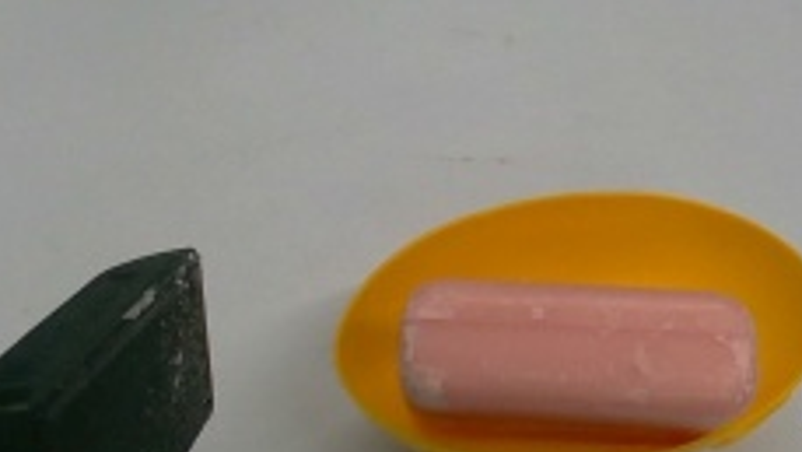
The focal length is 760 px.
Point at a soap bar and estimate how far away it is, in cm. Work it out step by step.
Position in the image: (579, 355)
Opposite edges: (399, 345), (753, 365)
Apparent span = √((753 − 399)² + (365 − 345)²) = 355 px
Physical span ≈ 7.4 cm
Distance from the camera = focal length × physical span ÷ apparent span = 760 × 7.4 ÷ 355 = 15.8 cm
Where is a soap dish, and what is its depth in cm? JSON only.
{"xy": [751, 264], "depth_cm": 20.5}
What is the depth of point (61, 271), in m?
0.26
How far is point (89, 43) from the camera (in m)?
0.32
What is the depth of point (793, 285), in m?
0.20
